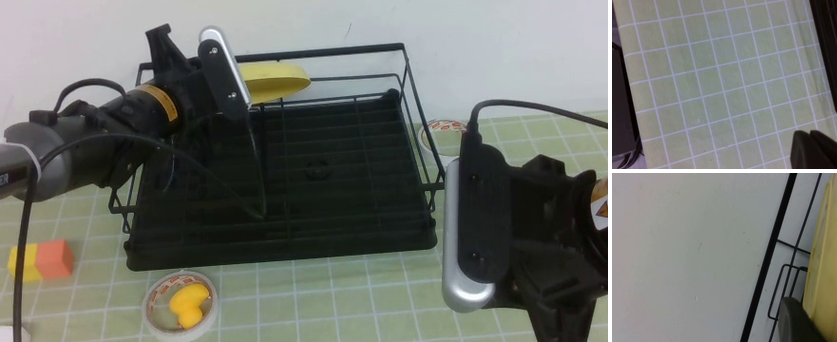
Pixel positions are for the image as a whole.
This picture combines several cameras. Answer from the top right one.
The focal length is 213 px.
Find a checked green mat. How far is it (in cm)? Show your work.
Position in the image: (717, 88)
Edge pixels: (630, 84), (828, 84)
Apparent size = 828 − 630 = 198 px
Physical size ≈ 38.0 cm
Distance from the camera = focal length × physical size ÷ apparent size = 213 × 38.0 ÷ 198 = 40.9 cm
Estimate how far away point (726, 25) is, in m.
0.404
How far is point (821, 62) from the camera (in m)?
0.440
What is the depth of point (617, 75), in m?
0.688
